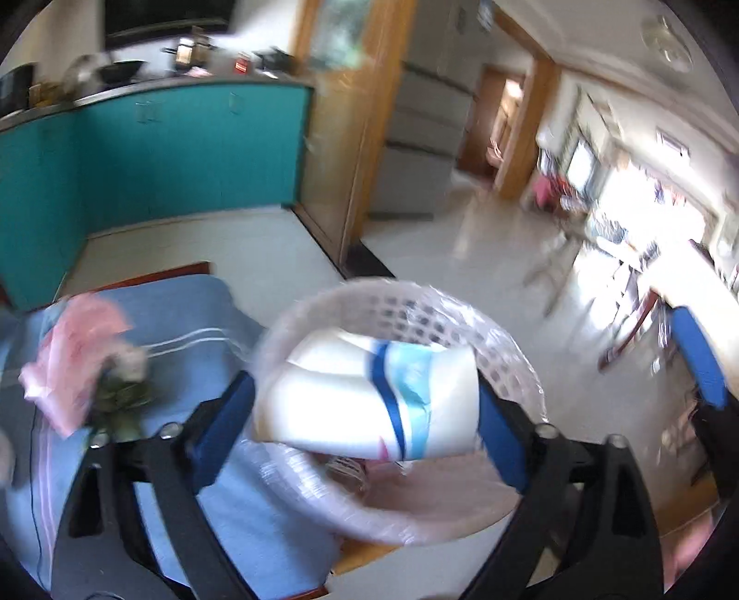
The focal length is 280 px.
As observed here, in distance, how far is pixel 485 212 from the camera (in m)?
2.554

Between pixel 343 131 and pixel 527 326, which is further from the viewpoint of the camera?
pixel 527 326

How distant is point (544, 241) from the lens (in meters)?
2.367

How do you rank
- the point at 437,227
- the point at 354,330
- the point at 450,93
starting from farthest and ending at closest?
the point at 437,227 → the point at 450,93 → the point at 354,330

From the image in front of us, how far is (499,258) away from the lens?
5.655 ft

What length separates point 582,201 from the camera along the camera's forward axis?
3.328m

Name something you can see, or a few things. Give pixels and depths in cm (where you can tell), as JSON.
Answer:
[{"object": "blue cloth", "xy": [194, 323], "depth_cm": 28.5}, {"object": "white lattice trash basket", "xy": [517, 365], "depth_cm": 27.7}, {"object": "white paper cup", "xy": [365, 397], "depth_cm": 9.6}, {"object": "pink bag", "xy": [69, 351]}]

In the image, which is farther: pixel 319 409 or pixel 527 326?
pixel 527 326

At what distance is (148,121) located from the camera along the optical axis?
87.0 centimetres

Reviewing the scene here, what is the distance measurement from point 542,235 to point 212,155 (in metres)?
3.020

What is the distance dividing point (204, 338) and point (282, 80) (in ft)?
4.637

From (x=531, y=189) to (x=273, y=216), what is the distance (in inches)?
135.67

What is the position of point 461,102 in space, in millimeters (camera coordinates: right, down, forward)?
(662, -1251, 1420)

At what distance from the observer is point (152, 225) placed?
3.990 feet

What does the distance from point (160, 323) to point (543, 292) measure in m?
1.865

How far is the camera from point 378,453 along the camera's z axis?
0.092m

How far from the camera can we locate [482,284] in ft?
4.609

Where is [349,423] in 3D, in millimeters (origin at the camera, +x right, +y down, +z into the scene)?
(-3, 44, 92)
